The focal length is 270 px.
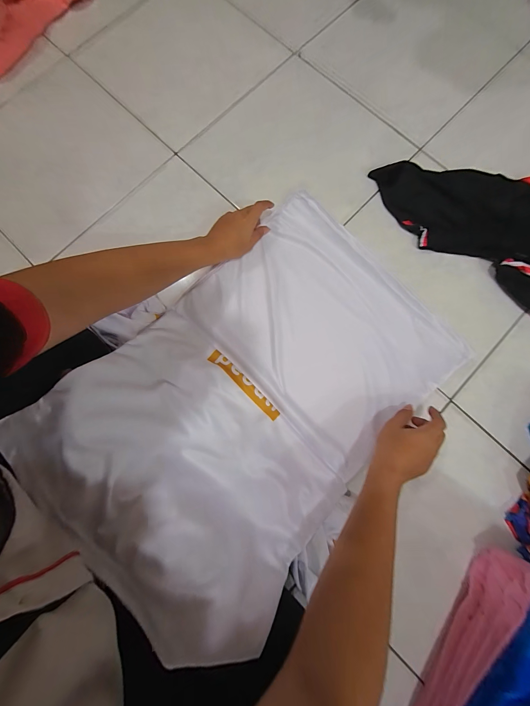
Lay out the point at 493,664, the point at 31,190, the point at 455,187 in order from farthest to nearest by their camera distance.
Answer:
the point at 31,190
the point at 455,187
the point at 493,664

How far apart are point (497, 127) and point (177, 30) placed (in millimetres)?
802

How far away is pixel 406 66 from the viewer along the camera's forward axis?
58.3cm

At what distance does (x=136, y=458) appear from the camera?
43.1 centimetres

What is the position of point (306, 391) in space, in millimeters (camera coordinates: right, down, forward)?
(84, 73, 543)

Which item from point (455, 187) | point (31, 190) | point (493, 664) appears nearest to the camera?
point (493, 664)

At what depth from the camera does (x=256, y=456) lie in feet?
1.628

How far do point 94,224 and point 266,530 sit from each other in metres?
0.702

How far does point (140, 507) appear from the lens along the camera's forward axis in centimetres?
41.9

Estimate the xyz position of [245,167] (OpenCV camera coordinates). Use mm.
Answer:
(-41, -429, 600)

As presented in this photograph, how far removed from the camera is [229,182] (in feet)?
1.981

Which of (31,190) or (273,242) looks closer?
(273,242)

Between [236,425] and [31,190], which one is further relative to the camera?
[31,190]

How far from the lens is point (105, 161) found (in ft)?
2.074

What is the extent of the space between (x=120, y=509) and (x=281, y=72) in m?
0.945

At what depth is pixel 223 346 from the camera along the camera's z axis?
55.2cm

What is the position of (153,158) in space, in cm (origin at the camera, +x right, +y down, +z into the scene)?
(-25.3, -45.1, 60.7)

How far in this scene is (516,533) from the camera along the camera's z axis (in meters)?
0.507

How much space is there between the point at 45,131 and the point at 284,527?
3.389 ft

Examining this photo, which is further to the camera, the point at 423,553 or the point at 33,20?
the point at 33,20

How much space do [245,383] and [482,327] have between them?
1.612 feet

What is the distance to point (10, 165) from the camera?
641 mm

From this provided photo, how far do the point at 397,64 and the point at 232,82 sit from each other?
0.384 meters
